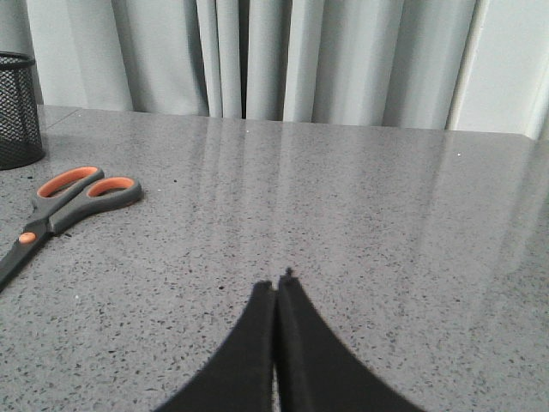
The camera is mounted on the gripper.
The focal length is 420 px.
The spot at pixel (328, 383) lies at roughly 0.07 m from the camera.
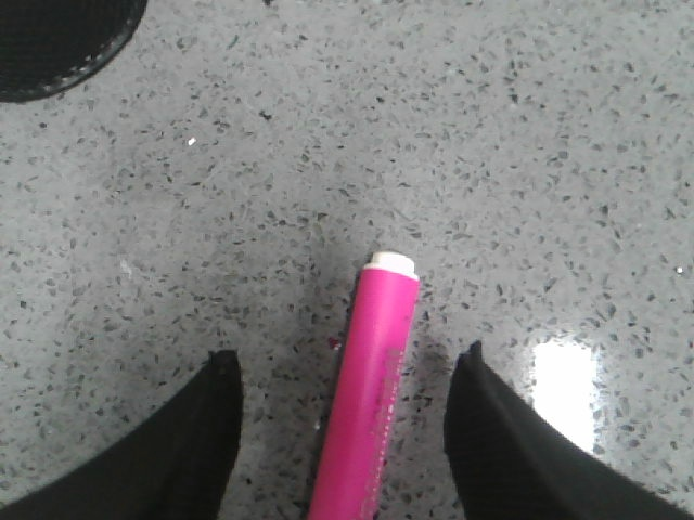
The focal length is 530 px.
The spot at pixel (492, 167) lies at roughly 0.15 m from the camera.
